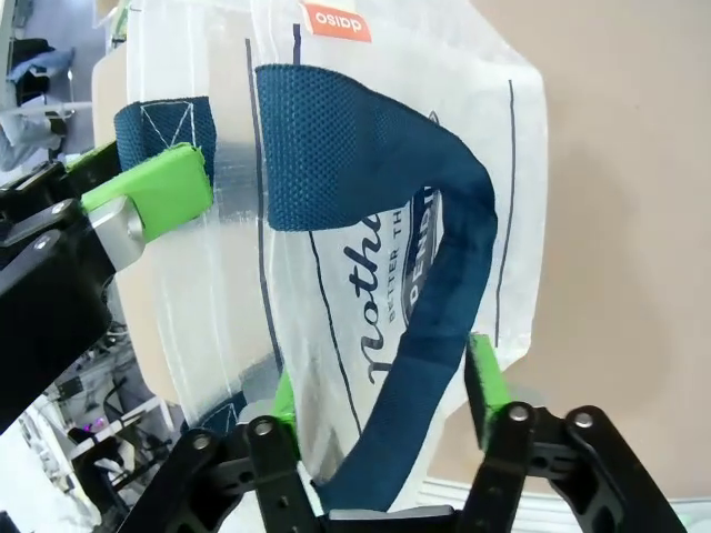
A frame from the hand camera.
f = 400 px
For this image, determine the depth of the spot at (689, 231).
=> Around 237 millimeters
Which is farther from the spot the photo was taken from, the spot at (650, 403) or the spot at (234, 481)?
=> The spot at (650, 403)
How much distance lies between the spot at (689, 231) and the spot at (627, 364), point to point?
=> Around 124 millimeters
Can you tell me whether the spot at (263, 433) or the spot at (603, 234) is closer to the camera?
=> The spot at (263, 433)
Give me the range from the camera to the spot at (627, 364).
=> Around 283 millimeters
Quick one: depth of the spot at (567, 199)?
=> Around 293 millimeters
